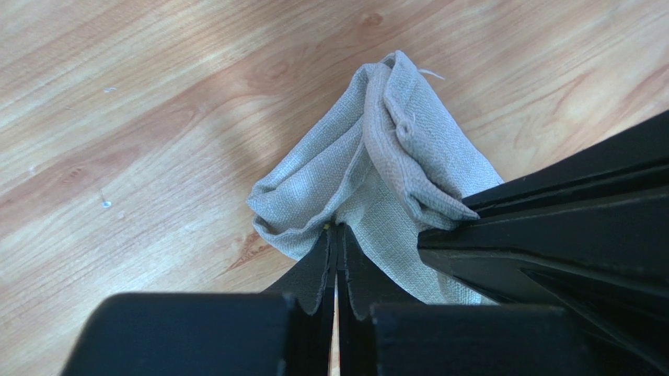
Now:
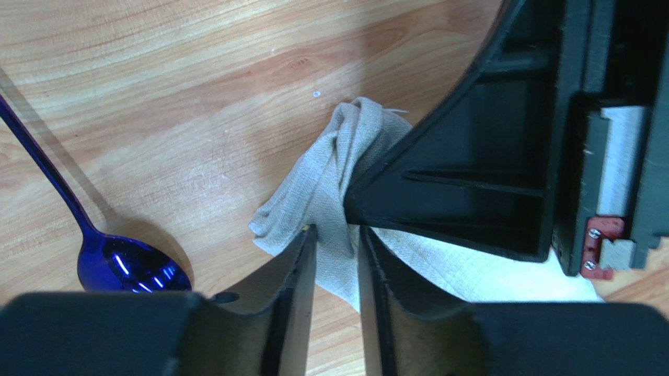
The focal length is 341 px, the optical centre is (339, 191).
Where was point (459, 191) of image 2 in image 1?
moved
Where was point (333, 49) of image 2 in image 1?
[110, 150]
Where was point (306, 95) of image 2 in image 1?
[94, 208]
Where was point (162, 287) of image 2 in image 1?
out of view
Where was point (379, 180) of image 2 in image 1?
moved
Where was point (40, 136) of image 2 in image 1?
out of view
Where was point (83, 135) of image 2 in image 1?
out of view
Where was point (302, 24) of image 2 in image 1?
[59, 130]
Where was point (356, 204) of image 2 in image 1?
moved
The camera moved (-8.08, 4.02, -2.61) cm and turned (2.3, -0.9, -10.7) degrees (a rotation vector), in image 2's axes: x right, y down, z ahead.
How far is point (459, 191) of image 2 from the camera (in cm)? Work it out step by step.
Match in image 1: it moved, so can't triangulate
Estimated depth ≈ 12.5 cm
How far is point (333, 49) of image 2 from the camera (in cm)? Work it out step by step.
Match in image 1: (110, 150)
Lens distortion: small
With the camera's turn undone = (110, 150) rotated by (-2.3, 0.9, 10.7) degrees = (129, 124)
Disparity in x = 129 − 333 = -204 px
Pixels from centre = 129 − 339 = -210 px
Depth = (focal length × move right − pixels from centre × move ahead) / disparity = (341 × (-8.08) − (-210) × (-2.61)) / (-204) = (-2755.28 − 548.1) / (-204) = -3303.38 / (-204) = 16.2 cm
